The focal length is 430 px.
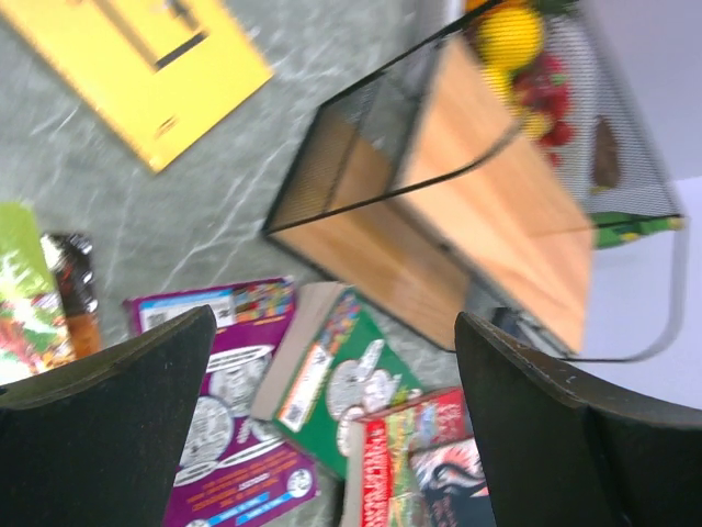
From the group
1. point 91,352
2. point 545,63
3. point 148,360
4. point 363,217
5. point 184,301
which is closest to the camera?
point 148,360

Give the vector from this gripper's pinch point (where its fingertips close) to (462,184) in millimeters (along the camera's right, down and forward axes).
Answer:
(89, -77, 166)

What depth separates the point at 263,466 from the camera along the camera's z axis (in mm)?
349

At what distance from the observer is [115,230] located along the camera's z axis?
0.314 metres

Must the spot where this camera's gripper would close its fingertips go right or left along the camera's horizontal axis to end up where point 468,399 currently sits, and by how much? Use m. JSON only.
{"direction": "right", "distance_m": 0.042}

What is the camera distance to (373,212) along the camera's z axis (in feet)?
1.538

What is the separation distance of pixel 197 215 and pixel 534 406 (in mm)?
324

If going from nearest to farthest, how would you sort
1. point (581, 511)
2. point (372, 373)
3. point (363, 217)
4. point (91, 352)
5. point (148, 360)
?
point (581, 511) < point (148, 360) < point (91, 352) < point (372, 373) < point (363, 217)

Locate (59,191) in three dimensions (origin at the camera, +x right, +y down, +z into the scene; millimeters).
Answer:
(-200, -51, 293)

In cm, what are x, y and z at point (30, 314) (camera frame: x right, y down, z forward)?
(-18.0, 2.7, 23.9)

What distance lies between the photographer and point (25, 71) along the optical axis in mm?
285

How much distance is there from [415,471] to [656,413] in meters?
0.428

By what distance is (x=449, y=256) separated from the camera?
31.7 cm

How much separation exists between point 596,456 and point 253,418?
0.320 m

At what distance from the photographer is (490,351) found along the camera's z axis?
110 mm

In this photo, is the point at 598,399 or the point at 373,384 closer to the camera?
the point at 598,399

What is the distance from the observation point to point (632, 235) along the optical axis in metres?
0.722

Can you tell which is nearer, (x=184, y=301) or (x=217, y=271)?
(x=184, y=301)

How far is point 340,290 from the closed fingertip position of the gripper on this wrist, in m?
0.225

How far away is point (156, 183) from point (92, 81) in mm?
80

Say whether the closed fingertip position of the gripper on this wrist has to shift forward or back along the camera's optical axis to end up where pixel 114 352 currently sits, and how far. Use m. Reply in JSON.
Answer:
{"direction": "back", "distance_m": 0.050}

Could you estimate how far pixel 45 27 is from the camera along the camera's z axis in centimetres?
28.4

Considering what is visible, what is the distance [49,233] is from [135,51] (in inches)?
5.85

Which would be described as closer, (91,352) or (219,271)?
(91,352)

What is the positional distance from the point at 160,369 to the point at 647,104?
874 mm

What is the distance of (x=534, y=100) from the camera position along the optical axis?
589 millimetres

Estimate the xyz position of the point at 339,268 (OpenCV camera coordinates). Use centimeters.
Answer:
(-1.0, 0.2, 43.4)
